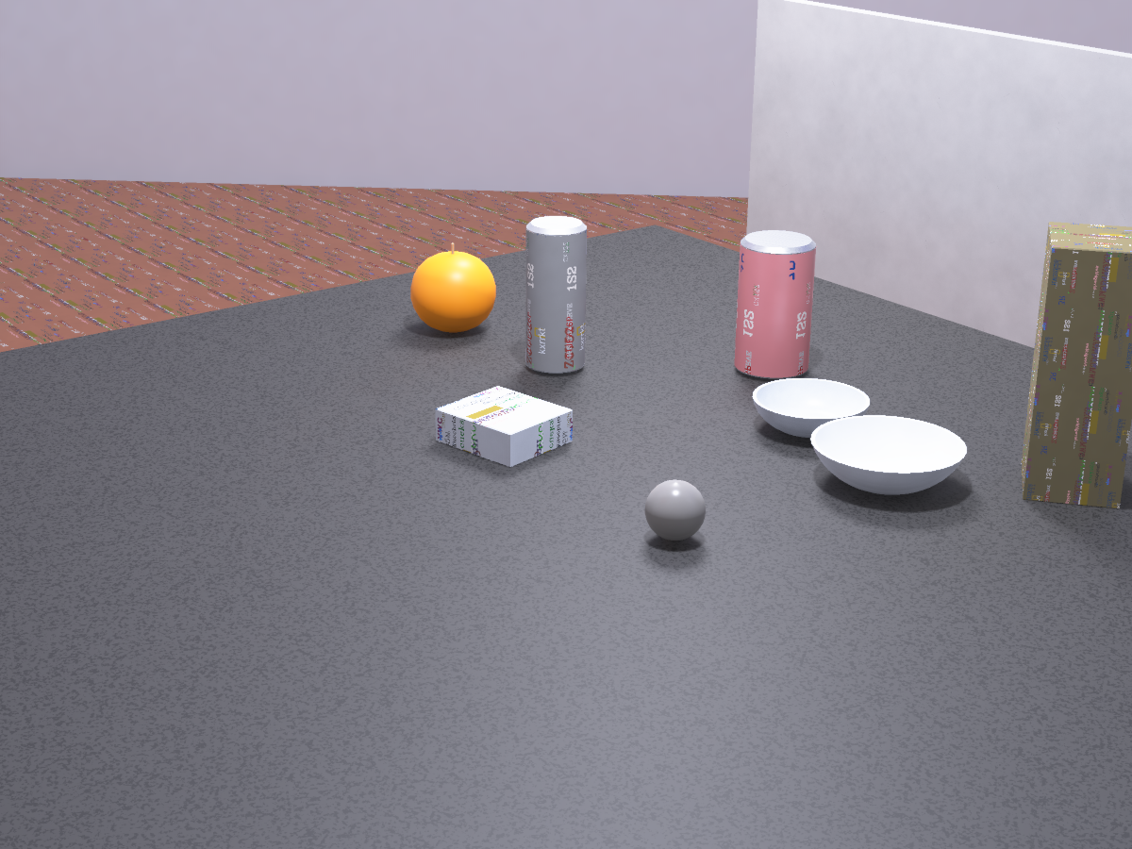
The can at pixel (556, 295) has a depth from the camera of 1.52m.
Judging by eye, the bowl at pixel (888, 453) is 1.37m from the camera.
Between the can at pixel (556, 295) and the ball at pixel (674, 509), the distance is 0.36m.
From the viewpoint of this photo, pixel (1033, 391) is 1.30m away.
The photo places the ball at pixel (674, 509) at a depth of 1.21m.
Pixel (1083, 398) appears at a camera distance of 1.27m.
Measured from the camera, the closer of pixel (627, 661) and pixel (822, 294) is pixel (627, 661).
